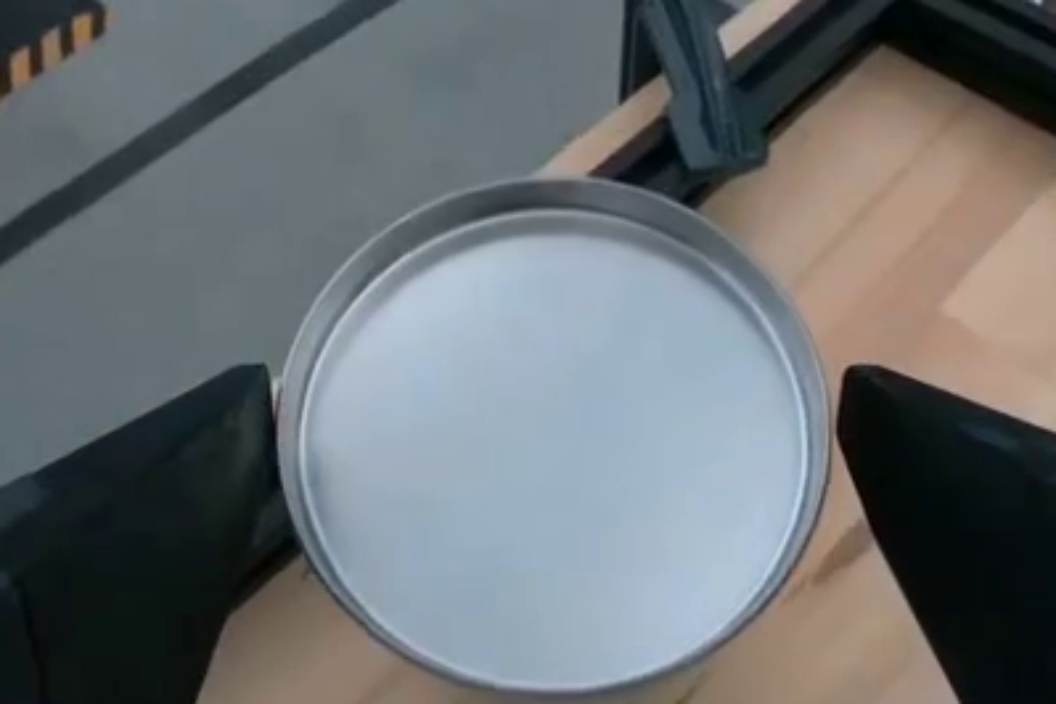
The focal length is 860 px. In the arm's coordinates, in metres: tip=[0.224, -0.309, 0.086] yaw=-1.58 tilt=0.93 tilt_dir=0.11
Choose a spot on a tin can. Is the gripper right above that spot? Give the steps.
Tin can: pixel (549, 427)
Where the gripper would land: (571, 398)
Gap right in the image ≈ -0.003 m
Gap up in the image ≈ -0.004 m
Image right, in the arm's axes = (cos(yaw), sin(yaw)) = (cos(-1.58), sin(-1.58)) = (-0.009, -1.000)
Image up, in the arm's axes = (-sin(yaw), cos(yaw)) = (1.000, -0.009)
Move = gap right × image right + gap up × image up = -0.003 × (-0.009, -1.000) + (-0.004) × (1.000, -0.009) = (-0.004, 0.003) m
Goal = tip + move = (0.224, -0.309) + (-0.004, 0.003) = (0.220, -0.306) m
Distance to move = √((-0.004)² + 0.003²) = 0.005 m
Lined up (within 0.02 m)? 0.005 < 0.02, so yes
